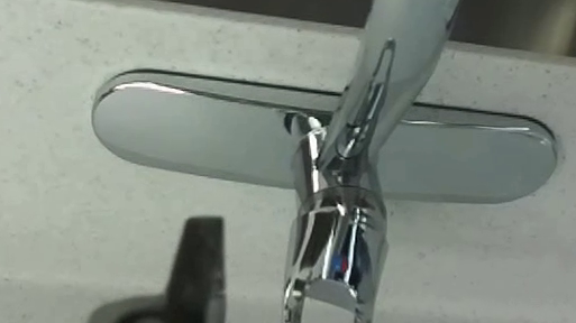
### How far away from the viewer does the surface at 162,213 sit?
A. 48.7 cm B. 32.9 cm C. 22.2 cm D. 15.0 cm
A

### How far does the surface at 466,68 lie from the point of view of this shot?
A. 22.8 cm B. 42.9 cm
B

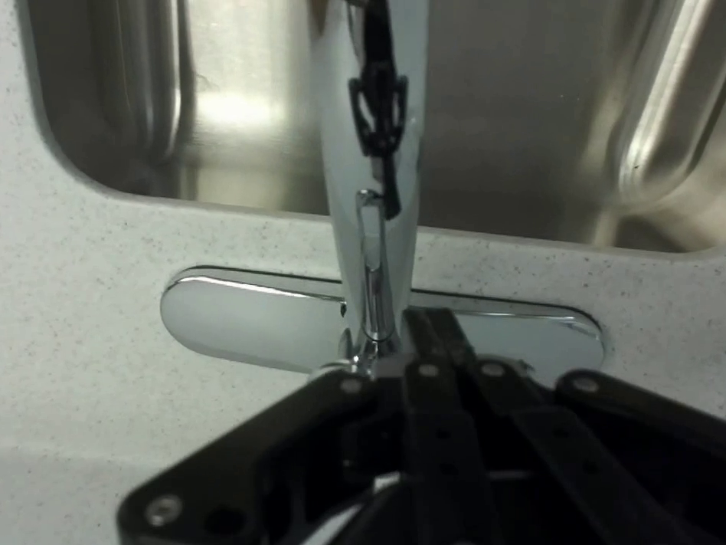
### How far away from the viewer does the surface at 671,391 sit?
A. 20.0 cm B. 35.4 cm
B

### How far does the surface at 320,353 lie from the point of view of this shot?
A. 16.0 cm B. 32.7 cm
B

